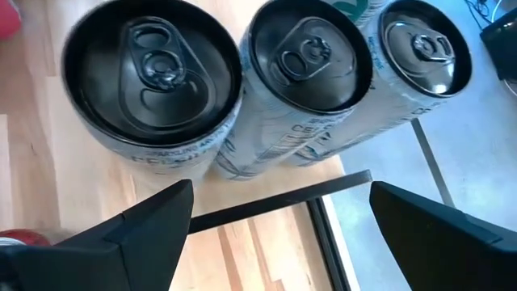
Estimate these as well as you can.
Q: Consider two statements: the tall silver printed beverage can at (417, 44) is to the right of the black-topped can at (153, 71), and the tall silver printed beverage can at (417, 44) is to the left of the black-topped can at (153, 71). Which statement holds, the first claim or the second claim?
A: The first claim.
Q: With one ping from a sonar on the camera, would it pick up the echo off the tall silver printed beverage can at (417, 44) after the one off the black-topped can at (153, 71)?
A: Yes.
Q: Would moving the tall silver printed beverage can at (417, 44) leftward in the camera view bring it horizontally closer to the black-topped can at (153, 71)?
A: Yes.
